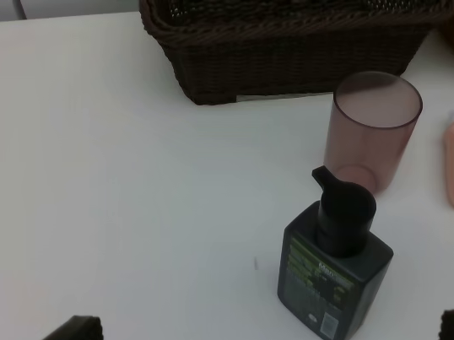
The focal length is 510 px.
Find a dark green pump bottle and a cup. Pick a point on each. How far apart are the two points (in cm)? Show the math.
Dark green pump bottle: pixel (334, 261), depth ~ 31.7 cm
Cup: pixel (375, 105), depth ~ 43.8 cm
Offset across the image ~ 13.0 cm
Depth offset = 43.8 - 31.7 = 12.1 cm
Distance = sqrt(offset across the image**2 + depth offset**2) = sqrt(13.0**2 + 12.1**2) = 17.8 cm
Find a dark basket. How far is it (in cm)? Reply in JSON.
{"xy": [229, 48], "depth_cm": 49.5}
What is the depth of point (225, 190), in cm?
49.8
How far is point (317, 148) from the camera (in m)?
0.537
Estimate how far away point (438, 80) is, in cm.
61.0
